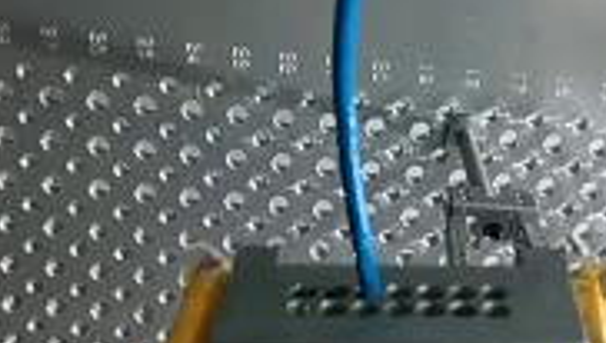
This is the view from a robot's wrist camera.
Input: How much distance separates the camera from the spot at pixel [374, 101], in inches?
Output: 18.1 inches.
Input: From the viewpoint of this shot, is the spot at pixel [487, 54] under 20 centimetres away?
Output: Nope.
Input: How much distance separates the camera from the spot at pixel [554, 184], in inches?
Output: 18.2 inches.
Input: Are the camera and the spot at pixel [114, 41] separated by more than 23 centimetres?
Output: Yep.
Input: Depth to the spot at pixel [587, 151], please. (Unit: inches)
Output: 17.8 inches.
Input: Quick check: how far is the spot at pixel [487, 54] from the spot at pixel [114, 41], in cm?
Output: 16.5 centimetres.
